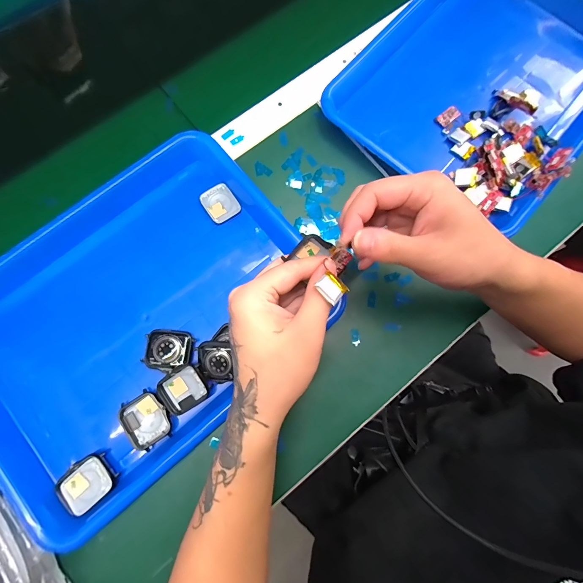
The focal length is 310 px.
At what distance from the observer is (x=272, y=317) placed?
0.202 m

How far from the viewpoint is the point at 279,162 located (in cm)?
34.4

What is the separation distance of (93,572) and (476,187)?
0.531m

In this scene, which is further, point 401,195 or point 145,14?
point 145,14

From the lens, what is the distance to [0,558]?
0.234m

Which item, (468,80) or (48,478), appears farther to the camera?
(468,80)

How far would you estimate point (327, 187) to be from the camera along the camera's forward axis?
13.42 inches

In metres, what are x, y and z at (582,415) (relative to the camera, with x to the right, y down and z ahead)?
(0.259, 0.110, 0.272)

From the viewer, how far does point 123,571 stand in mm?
298

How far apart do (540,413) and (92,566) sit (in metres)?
0.448

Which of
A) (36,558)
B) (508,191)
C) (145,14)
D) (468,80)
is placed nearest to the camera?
(36,558)

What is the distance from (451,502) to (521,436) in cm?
9.1

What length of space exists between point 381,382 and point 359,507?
5.78 inches

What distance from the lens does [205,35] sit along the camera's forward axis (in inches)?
43.17

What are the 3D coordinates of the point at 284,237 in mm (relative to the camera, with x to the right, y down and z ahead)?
(-7, -54, 304)

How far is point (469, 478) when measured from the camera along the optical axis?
0.298 metres

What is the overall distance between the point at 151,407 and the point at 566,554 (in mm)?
343

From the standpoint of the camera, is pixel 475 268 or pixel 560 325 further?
pixel 560 325

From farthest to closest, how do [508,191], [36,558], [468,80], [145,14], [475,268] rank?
[145,14]
[468,80]
[508,191]
[36,558]
[475,268]

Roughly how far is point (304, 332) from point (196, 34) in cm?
134.9

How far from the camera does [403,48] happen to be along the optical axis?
14.56 inches

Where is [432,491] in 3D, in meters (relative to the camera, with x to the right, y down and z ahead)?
(0.142, 0.202, 0.309)

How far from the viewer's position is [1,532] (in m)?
0.245
